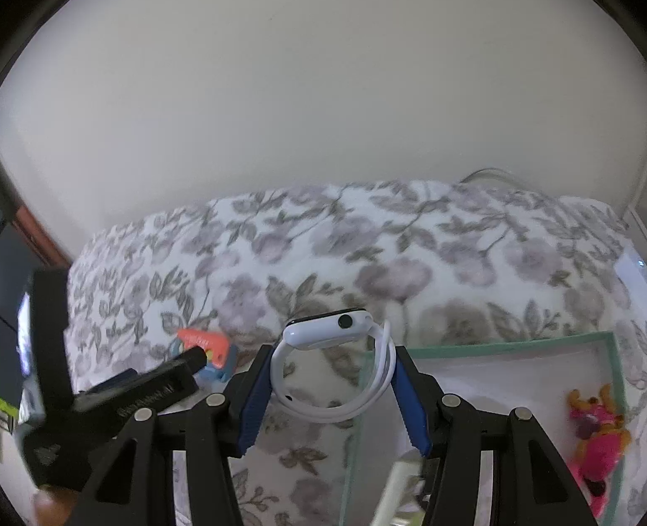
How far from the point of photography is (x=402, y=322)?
0.200 meters

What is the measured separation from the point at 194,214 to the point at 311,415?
0.404 m

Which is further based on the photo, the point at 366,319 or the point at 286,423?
the point at 286,423

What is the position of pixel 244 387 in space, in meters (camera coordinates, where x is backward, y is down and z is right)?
(-0.082, 0.044, -0.029)

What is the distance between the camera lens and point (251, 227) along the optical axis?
1.082ft

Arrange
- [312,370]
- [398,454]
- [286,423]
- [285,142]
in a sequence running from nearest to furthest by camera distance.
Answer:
[398,454] → [286,423] → [312,370] → [285,142]

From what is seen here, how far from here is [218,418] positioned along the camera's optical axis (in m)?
0.066

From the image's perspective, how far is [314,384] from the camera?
186 mm

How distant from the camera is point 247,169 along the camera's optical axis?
15.23 inches

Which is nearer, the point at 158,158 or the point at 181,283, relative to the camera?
the point at 181,283

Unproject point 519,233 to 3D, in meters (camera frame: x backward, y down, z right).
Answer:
(-0.227, -0.038, 0.220)

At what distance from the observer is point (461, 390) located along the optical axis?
0.151m

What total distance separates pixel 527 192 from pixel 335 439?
14.82 inches

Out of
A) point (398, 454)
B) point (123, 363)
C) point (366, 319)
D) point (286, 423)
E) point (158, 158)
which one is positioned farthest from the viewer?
point (158, 158)

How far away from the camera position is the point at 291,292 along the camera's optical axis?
24.7 centimetres

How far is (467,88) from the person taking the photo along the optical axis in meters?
0.227

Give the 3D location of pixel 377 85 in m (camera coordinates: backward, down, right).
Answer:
(-0.258, -0.221, 0.064)

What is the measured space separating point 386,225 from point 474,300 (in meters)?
0.126

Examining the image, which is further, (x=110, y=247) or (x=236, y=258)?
(x=110, y=247)

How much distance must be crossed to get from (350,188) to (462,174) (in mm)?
166

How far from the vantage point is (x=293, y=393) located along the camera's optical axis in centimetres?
18.5

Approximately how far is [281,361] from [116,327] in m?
0.344

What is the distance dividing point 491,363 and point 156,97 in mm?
560
